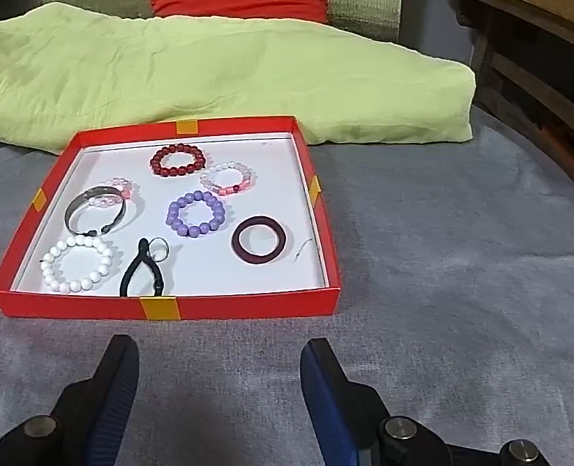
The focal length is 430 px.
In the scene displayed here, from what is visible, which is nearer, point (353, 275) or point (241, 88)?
point (353, 275)

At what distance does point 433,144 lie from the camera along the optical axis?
1.797 ft

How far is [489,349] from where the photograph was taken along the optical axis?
0.297m

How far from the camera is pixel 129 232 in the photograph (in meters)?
0.365

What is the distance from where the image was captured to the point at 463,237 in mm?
401

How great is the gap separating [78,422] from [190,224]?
12.26 inches

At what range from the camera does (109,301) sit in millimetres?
280

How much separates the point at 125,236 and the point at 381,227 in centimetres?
23.8

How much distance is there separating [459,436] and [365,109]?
0.379 m

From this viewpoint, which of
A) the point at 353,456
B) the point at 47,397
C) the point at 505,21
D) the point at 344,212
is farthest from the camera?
the point at 505,21

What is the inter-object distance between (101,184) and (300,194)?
20.5 cm

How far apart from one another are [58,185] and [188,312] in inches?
9.23

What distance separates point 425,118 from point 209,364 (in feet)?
1.315

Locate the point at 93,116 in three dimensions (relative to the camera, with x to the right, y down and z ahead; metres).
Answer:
(-0.230, -0.143, 0.466)

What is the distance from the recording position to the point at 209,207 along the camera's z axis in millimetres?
397

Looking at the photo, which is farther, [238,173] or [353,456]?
[238,173]

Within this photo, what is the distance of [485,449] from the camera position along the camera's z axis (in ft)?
0.763

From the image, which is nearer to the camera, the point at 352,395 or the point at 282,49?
the point at 352,395

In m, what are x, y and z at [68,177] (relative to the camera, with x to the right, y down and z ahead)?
(-0.242, -0.063, 0.430)

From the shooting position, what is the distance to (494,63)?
989 mm

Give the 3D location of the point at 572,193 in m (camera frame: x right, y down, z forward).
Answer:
(0.398, -0.052, 0.494)

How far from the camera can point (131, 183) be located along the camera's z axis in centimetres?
42.2

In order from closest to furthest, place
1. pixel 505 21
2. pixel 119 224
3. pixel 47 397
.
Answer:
pixel 47 397, pixel 119 224, pixel 505 21
